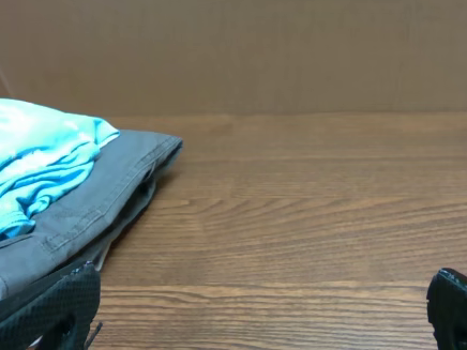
the grey garment at [86, 219] lateral displacement relative to the gripper - Left: 15 cm.
distance, fingertips to the light blue garment at [10, 152] - 32 cm.
forward gap from the fingertips along the tool axis to the grey garment at [86, 219] - 16 cm.
